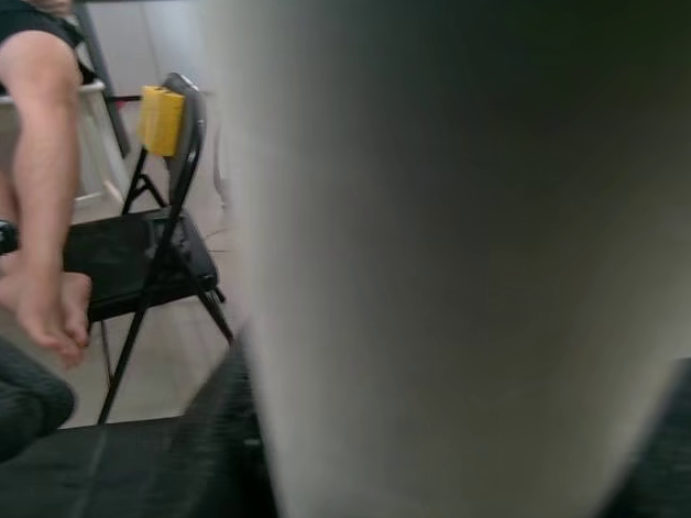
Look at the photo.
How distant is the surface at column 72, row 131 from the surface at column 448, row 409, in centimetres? Around 98.5 cm
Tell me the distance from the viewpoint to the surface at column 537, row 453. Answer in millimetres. Around 63 mm
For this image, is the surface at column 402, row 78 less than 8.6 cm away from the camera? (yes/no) Yes
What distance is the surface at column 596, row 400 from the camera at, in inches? Around 2.3 in
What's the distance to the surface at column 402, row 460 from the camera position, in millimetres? Around 64 mm
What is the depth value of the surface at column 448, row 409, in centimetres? Around 5.9 cm
